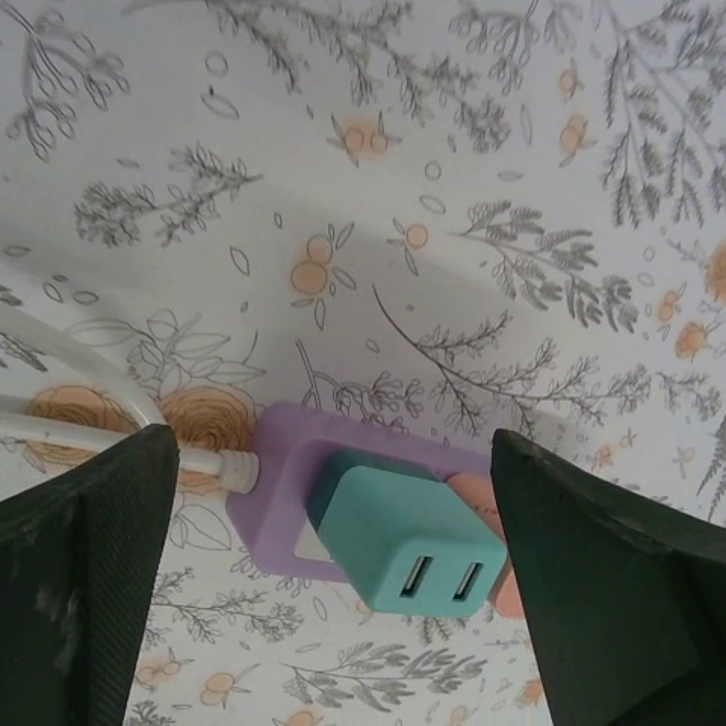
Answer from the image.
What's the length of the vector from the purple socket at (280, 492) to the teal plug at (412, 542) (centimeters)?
Looks like 5.0 cm.
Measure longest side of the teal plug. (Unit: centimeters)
My estimate is 5.9 cm.
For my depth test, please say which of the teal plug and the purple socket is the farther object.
The purple socket is the farther one.
